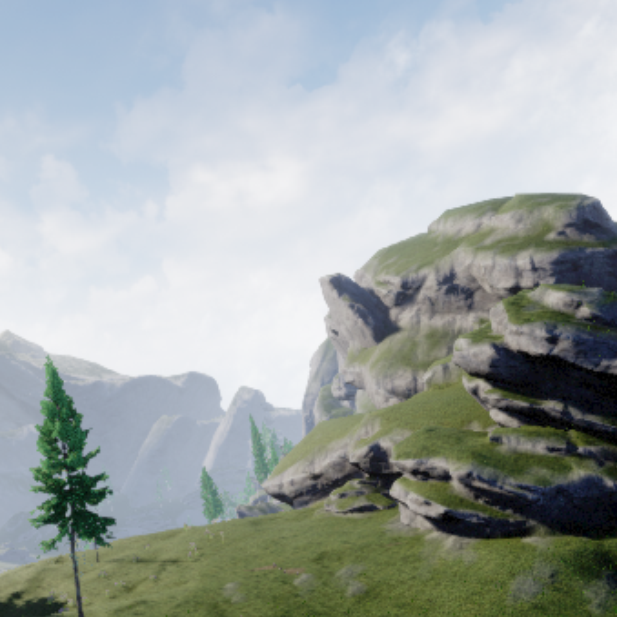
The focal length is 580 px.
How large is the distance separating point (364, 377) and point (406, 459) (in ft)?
111

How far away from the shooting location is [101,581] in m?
40.6

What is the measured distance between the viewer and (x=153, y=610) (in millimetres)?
32256

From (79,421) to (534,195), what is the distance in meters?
62.7

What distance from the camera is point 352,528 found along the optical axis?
44445 mm

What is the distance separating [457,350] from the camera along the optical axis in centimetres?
4717

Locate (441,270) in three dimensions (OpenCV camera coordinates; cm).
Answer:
(1539, -397, 7567)

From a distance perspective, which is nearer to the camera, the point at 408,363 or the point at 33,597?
the point at 33,597

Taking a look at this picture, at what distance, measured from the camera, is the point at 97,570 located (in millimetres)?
43523

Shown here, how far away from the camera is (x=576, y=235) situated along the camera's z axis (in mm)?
67667

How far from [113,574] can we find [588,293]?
40.2 m

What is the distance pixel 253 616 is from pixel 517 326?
26246 millimetres

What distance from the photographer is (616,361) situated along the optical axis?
39.7 m

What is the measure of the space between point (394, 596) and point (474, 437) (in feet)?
49.2

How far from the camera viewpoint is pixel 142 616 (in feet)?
103

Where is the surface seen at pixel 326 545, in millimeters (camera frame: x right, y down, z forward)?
(1140, 17304, 41189)

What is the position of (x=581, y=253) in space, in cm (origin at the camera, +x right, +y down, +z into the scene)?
(2625, -472, 6415)

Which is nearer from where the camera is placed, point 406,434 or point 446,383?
point 406,434

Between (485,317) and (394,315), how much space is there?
1247 centimetres

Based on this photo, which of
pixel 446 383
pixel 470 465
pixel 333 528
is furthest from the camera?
pixel 446 383

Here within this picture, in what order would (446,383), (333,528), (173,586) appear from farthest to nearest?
(446,383), (333,528), (173,586)

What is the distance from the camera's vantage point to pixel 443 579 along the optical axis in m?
34.5

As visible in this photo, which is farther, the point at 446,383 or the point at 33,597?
the point at 446,383
